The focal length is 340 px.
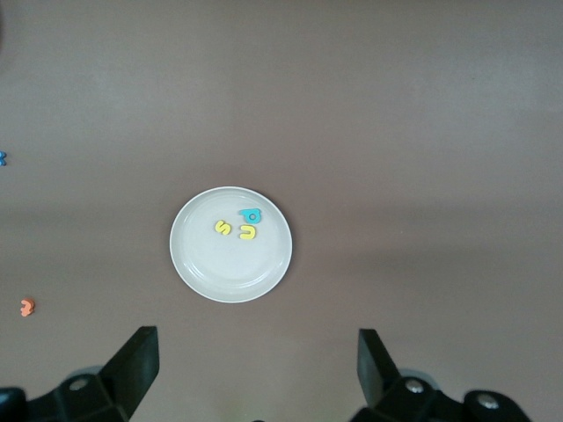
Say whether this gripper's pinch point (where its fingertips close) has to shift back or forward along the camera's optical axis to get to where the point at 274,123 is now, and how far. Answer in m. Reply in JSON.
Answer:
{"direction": "forward", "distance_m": 0.374}

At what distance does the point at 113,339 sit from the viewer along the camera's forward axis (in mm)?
619

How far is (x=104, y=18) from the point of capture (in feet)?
1.66

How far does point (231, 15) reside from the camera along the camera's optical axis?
0.50 m

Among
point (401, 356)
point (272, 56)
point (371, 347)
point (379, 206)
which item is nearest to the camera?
point (371, 347)

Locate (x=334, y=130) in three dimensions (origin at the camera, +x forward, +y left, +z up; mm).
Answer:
(541, -81, 130)

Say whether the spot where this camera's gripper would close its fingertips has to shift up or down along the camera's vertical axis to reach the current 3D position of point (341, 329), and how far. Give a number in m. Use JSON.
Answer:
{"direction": "down", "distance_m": 0.152}

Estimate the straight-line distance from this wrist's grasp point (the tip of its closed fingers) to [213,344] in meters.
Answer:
0.51

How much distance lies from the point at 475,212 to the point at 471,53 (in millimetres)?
253

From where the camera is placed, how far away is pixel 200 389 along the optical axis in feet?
2.11

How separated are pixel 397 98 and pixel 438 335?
426mm

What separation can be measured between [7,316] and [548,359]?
0.99 metres

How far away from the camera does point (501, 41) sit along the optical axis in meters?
0.51

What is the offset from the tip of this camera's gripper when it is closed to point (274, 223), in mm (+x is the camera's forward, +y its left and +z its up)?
(398, 4, 41)

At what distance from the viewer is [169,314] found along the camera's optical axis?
1.997ft

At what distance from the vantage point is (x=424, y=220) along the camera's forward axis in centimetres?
57.3

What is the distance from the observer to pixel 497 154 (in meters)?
0.55

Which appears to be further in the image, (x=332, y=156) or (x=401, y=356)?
(x=401, y=356)

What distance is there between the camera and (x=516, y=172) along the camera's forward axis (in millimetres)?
556

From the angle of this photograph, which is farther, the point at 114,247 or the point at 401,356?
the point at 401,356

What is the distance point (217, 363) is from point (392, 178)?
0.46 meters

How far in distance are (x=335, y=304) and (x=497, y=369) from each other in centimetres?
33.7

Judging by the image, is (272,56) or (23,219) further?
(23,219)

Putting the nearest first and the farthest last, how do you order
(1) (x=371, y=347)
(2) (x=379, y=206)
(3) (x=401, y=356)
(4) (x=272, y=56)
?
(1) (x=371, y=347)
(4) (x=272, y=56)
(2) (x=379, y=206)
(3) (x=401, y=356)

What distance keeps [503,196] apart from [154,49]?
60.8 centimetres

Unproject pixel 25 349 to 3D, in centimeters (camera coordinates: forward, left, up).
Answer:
(62.1, 47.6, -25.3)

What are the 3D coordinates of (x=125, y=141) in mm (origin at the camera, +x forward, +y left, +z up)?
(542, 254, 113)
